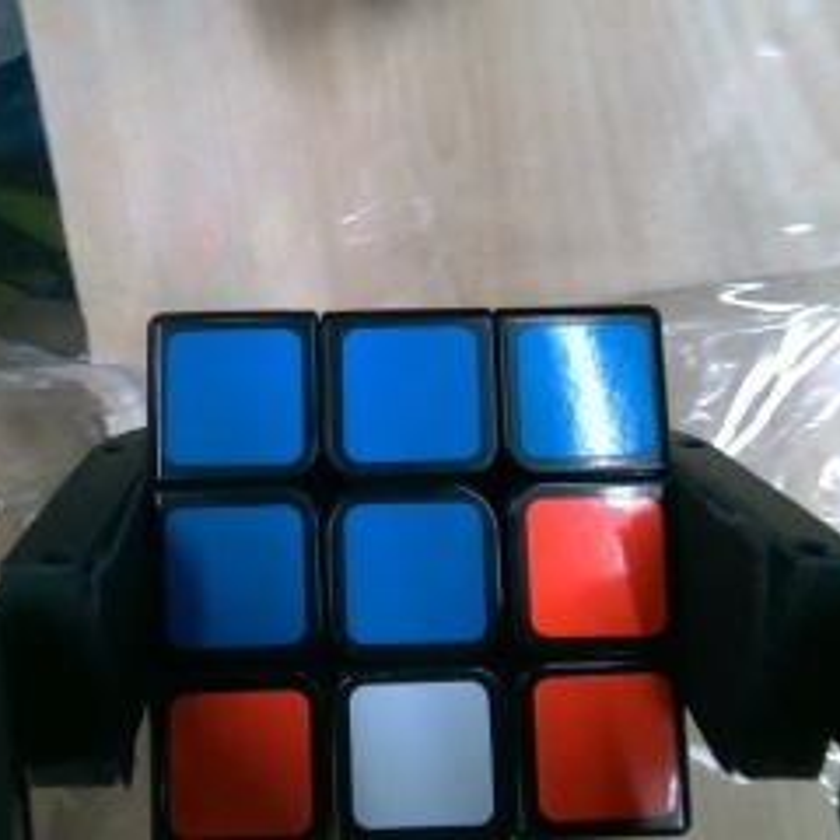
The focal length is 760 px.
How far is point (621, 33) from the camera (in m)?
0.228
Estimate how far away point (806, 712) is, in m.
0.071
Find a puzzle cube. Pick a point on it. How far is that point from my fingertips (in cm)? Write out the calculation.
Where the fingertips would meet: pixel (387, 478), depth ≈ 11.2 cm
Puzzle cube: pixel (404, 568), depth ≈ 8.6 cm
Ahead = object depth − fingertip depth = 8.6 − 11.2 = -2.6 cm
Right of the fingertips ≈ 0.0 cm
Down from the fingertips ≈ 0.8 cm
Straight-line distance = √(ahead² + right² + down²) = √((-2.6)² + 0.0² + 0.8²) = 2.7 cm
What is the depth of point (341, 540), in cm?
8.6
